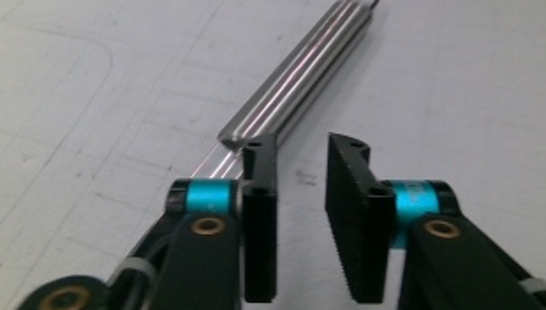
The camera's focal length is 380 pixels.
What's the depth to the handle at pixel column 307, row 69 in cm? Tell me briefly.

Depth: 16.6 centimeters.

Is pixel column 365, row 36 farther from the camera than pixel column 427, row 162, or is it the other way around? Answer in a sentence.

It's pixel column 365, row 36.

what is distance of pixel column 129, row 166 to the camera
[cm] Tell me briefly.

Approximately 16.3 centimeters.

